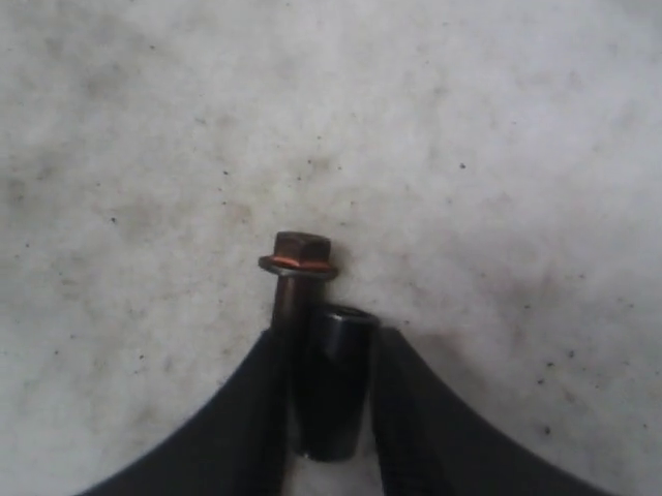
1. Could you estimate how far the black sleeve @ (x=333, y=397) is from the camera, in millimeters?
115 mm.
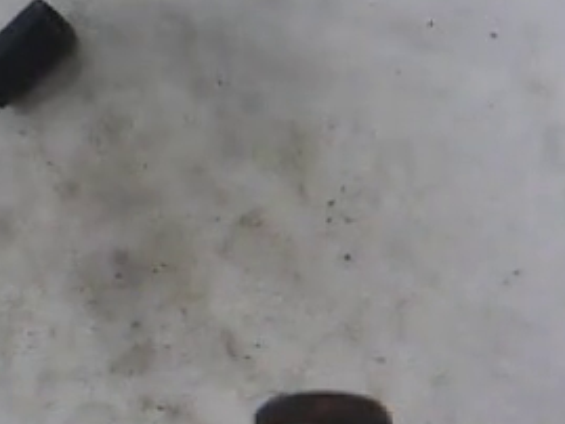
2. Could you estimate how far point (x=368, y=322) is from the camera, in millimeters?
289 mm.
